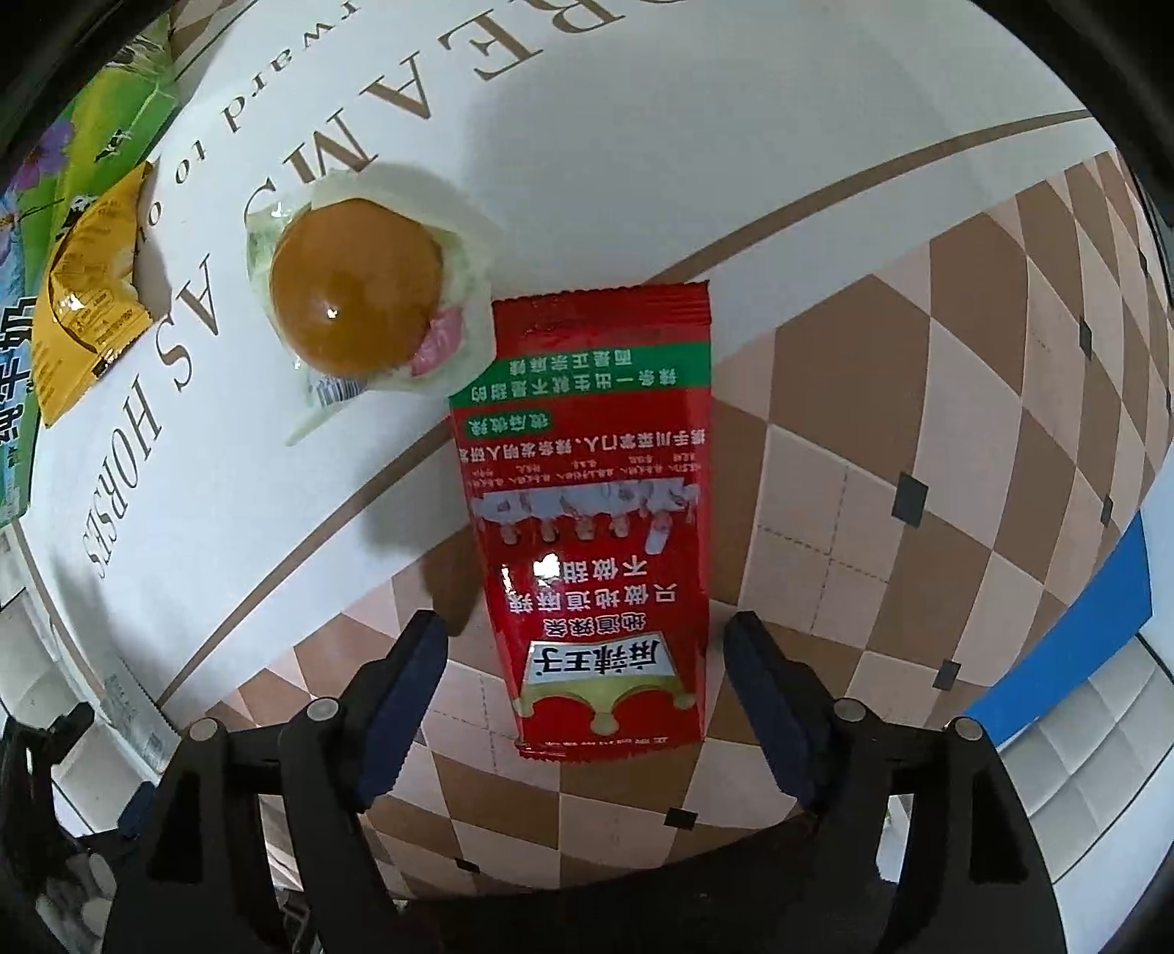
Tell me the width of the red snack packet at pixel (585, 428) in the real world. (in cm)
5.5 centimetres.
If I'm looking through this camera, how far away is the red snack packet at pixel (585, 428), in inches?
3.9 inches.
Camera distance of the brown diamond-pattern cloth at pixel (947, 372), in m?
0.094 metres.
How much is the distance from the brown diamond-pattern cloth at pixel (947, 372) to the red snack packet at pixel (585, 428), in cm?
10.4 centimetres.
